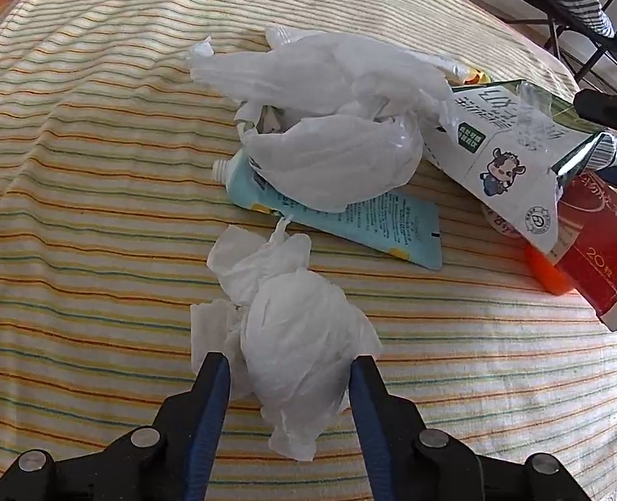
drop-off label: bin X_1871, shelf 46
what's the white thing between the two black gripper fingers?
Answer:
a crumpled white tissue
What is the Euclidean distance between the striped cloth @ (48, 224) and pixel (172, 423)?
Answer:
about 102mm
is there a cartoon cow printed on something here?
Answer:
yes, there is
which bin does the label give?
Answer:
X_1871
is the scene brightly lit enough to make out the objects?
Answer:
yes, it's well lit
